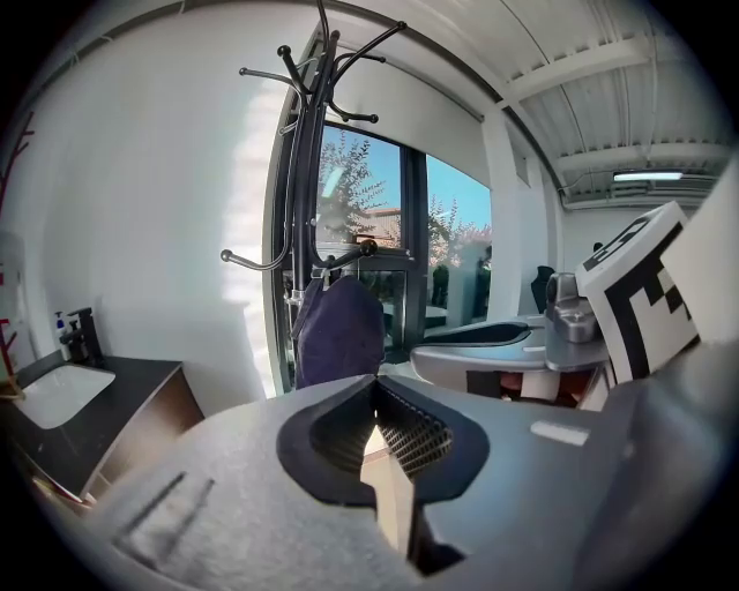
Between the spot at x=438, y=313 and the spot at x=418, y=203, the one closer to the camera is the spot at x=418, y=203.
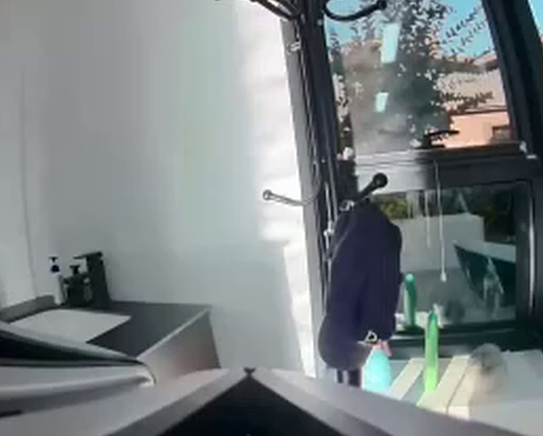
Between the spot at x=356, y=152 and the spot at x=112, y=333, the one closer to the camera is the spot at x=112, y=333.
